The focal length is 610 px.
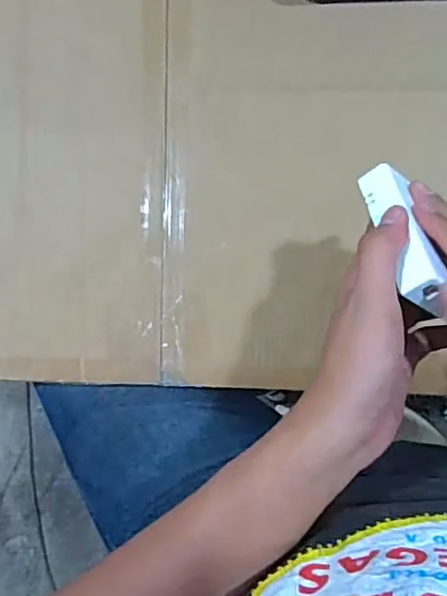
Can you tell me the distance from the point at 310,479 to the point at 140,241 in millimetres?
309

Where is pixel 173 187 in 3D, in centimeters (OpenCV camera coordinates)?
(-4.4, -10.0, 56.3)

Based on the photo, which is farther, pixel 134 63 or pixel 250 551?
pixel 134 63

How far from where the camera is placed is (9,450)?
1386 millimetres

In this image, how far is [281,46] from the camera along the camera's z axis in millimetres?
534

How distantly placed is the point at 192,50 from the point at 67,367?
312 mm

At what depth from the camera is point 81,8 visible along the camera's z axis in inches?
22.74

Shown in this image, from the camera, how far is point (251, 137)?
21.42 inches

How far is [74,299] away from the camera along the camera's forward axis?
59.0 cm

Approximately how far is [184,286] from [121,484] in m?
0.192

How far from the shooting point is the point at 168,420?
1.834 feet

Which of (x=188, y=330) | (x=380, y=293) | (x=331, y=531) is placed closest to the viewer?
(x=380, y=293)

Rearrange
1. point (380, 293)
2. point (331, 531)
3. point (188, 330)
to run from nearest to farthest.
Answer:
point (380, 293)
point (331, 531)
point (188, 330)

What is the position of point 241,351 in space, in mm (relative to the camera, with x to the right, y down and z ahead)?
(18, 50, 556)

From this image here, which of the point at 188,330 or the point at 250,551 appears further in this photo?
the point at 188,330

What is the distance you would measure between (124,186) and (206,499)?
32.3cm

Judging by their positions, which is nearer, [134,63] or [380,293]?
[380,293]

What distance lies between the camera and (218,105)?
0.550 m

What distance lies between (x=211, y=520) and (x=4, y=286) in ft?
1.190

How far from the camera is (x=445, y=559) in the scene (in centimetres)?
29.4

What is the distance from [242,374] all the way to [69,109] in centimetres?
29.3

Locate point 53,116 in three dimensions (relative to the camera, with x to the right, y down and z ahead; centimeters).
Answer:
(-15.5, -16.8, 59.0)

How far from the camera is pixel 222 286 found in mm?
558
